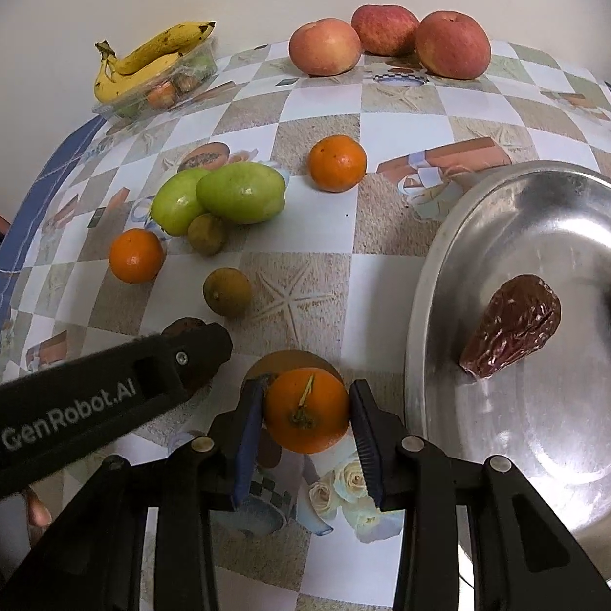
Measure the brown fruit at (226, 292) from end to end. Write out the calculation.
True span: about 2.5 cm
Opposite edges: (219, 315), (234, 268)
Apparent span = sqrt((234 - 219)^2 + (315 - 268)^2) = 49 px
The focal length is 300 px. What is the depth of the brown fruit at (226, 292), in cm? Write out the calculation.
Distance = focal length * true span / apparent span = 300 * 2.5 / 49 = 15.3 cm
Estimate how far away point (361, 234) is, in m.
0.162
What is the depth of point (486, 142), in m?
0.155
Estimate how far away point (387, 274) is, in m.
0.151
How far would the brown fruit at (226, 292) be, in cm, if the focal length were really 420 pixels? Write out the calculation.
Distance = focal length * true span / apparent span = 420 * 2.5 / 49 = 21.4 cm
